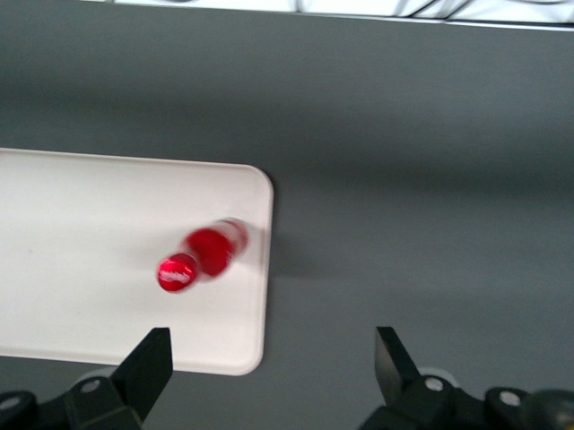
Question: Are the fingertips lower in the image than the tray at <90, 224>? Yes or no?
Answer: Yes.

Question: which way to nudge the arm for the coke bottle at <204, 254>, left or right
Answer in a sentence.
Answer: Compared with the jaws, the coke bottle at <204, 254> is off to the left.

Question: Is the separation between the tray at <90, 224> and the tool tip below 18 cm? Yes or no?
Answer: no

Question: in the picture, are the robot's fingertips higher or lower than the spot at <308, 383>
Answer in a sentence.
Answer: In the picture, the robot's fingertips appear higher than the spot at <308, 383>.

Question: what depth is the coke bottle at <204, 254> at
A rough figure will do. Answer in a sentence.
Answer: The depth of the coke bottle at <204, 254> is 29 cm.

